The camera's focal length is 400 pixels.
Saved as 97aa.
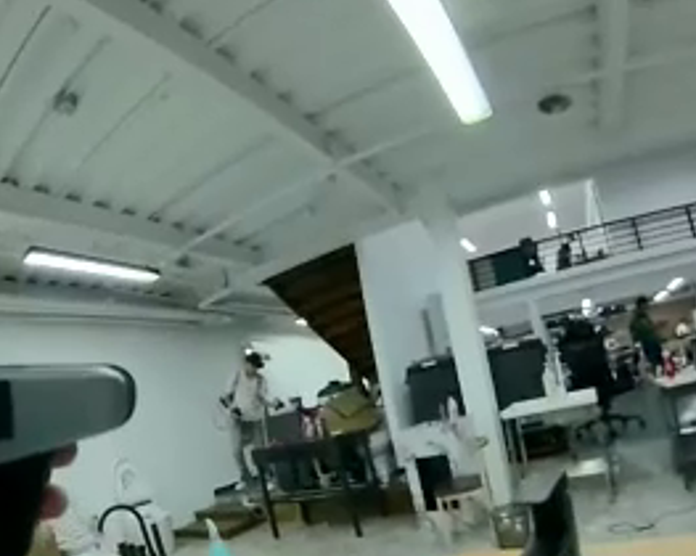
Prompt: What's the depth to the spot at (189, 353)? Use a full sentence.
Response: The range from the camera to the spot at (189, 353) is 5.07 metres.

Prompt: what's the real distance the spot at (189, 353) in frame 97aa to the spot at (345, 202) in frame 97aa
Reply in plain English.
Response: Straight-line distance, the spot at (189, 353) in frame 97aa to the spot at (345, 202) in frame 97aa: 2.86 metres.

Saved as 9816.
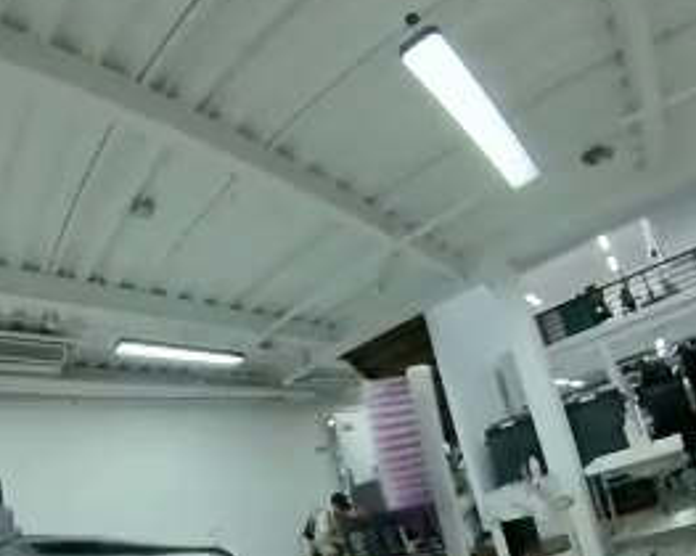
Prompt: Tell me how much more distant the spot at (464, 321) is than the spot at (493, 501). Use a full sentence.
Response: The difference in camera distance, the spot at (464, 321) minus the spot at (493, 501), is 1.83 metres.

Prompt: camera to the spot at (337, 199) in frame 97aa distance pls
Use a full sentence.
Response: The depth of the spot at (337, 199) in frame 97aa is 3.68 metres.

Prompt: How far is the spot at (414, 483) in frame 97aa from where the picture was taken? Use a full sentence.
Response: The spot at (414, 483) in frame 97aa appears at a camera distance of 2.66 metres.

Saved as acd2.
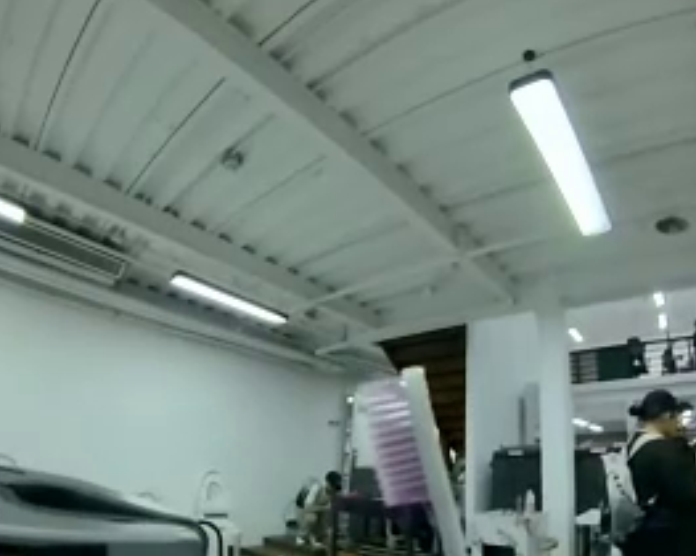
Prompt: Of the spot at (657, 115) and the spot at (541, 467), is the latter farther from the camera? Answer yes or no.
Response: Yes.

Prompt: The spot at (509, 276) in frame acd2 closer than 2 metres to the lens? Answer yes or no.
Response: No.

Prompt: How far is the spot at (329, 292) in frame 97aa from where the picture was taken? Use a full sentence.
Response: The depth of the spot at (329, 292) in frame 97aa is 4.54 metres.

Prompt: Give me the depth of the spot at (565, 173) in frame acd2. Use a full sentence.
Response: The distance from the camera to the spot at (565, 173) in frame acd2 comes out to 1.76 metres.

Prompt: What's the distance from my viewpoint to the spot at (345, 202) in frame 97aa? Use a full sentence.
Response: In camera coordinates, the spot at (345, 202) in frame 97aa has a depth of 3.73 metres.

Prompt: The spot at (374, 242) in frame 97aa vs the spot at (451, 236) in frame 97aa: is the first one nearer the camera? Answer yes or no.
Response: No.

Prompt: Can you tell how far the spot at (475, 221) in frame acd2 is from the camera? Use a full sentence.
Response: The estimated depth of the spot at (475, 221) in frame acd2 from the camera is 2.82 metres.

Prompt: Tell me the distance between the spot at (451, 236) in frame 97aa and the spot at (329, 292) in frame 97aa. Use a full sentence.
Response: The estimated distance from the spot at (329, 292) in frame 97aa to the spot at (451, 236) in frame 97aa is 1.70 metres.

